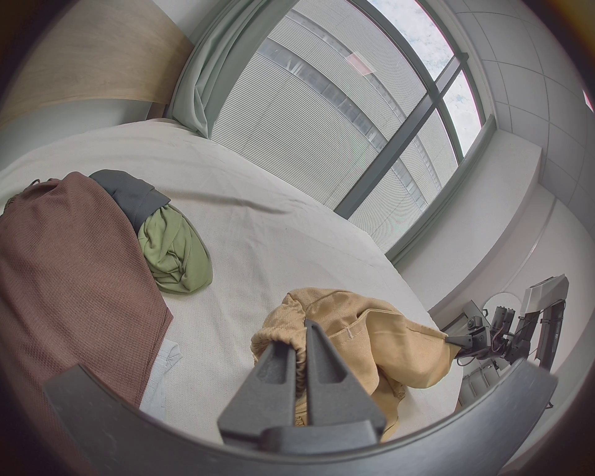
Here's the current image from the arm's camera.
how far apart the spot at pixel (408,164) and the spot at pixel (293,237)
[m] 1.508
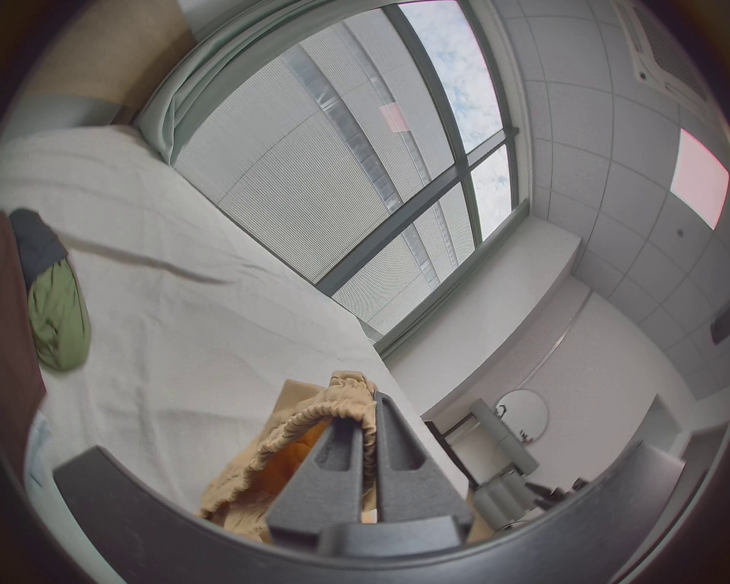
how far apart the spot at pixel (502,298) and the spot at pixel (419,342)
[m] 1.011
